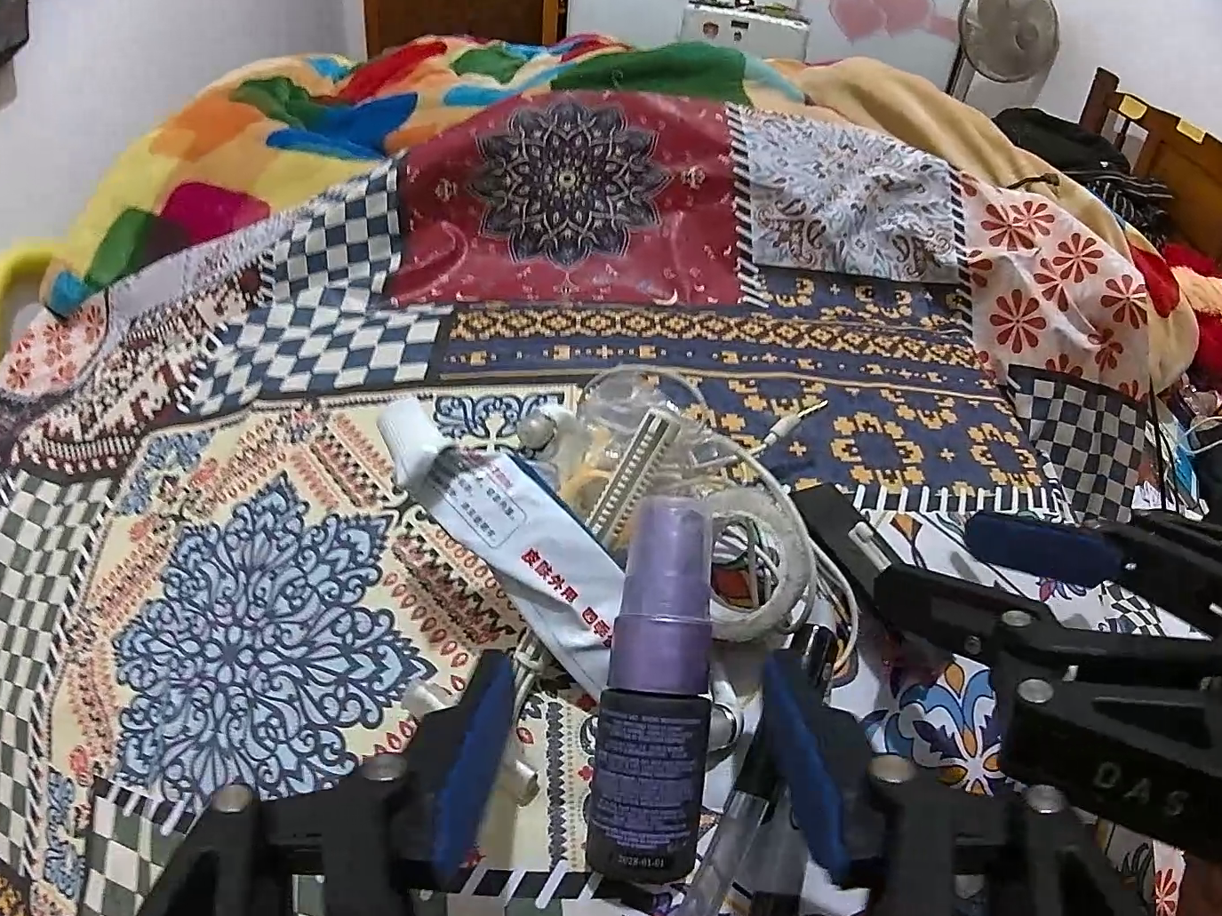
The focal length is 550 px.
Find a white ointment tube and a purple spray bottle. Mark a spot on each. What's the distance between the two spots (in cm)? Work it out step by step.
White ointment tube: pixel (511, 542), depth ≈ 12.9 cm
Purple spray bottle: pixel (650, 689), depth ≈ 11.2 cm
Gap across the image ≈ 4.5 cm
Depth gap = 12.9 - 11.2 = 1.7 cm
Straight-line distance = √(gap across the image² + depth gap²) = √(4.5² + 1.7²) = 4.8 cm
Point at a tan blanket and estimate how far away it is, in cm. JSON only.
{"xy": [930, 123], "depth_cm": 35.0}
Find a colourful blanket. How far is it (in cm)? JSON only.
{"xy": [299, 131], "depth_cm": 35.7}
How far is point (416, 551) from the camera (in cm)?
16.6
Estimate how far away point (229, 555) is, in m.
0.159
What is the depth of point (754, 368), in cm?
22.6
